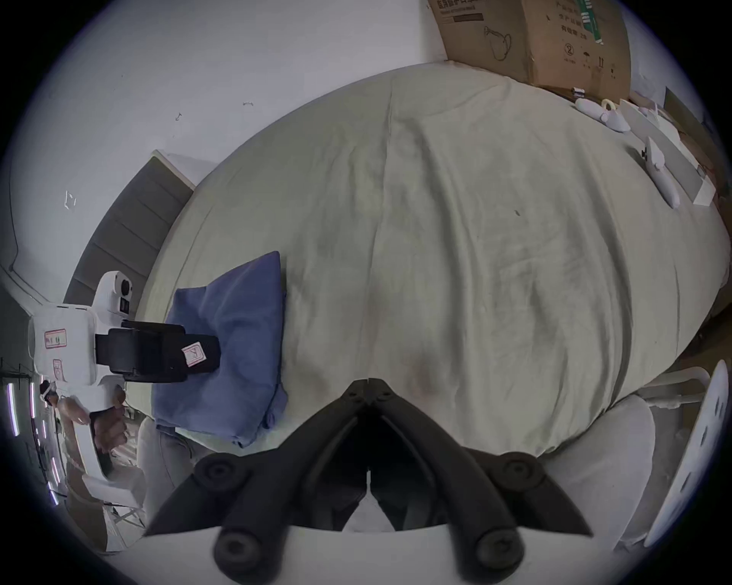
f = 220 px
By what amount is point (269, 134) deeper than point (269, 168)? Use centimetres. Digits only.
21.0

By what amount is point (359, 187) deeper than point (528, 404)? Use centimetres. Digits only.
13.9

By what amount is point (385, 134) deeper than point (390, 399)? Use centimetres. Digits only.
19.5

For this image, determine the depth of point (235, 126). Use centimetres. Digits only.
72.1

